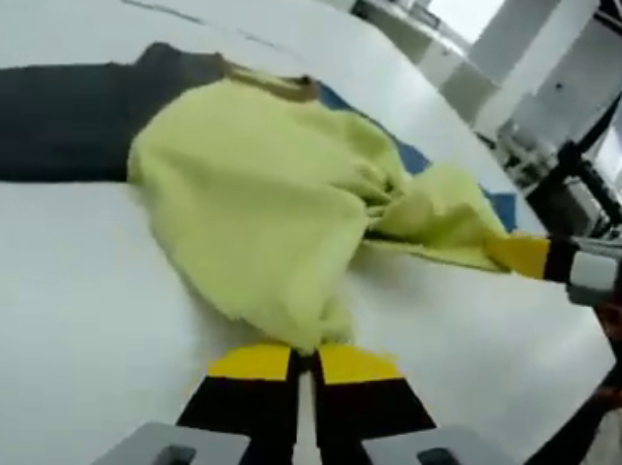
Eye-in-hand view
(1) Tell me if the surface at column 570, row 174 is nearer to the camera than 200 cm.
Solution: Yes.
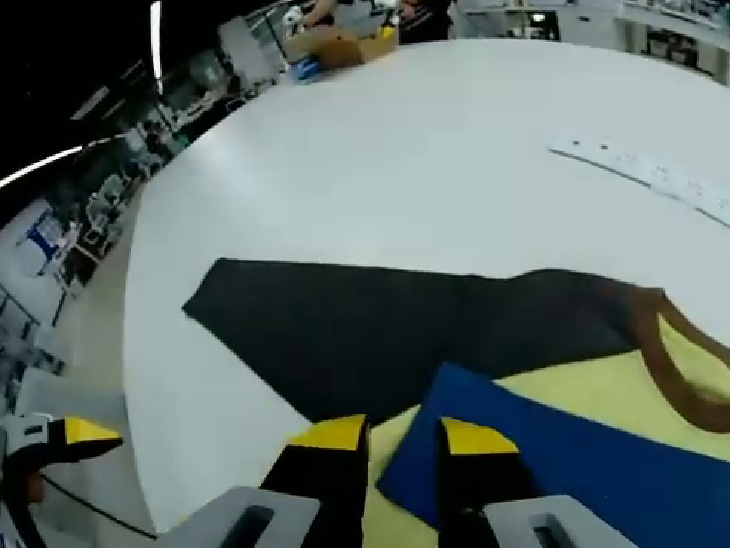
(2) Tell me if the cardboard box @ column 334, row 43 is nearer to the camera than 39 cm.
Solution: No.
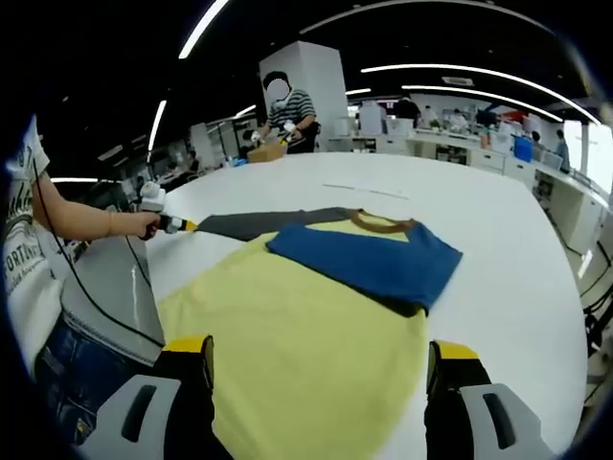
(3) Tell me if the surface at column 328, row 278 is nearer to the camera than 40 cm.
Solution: Yes.
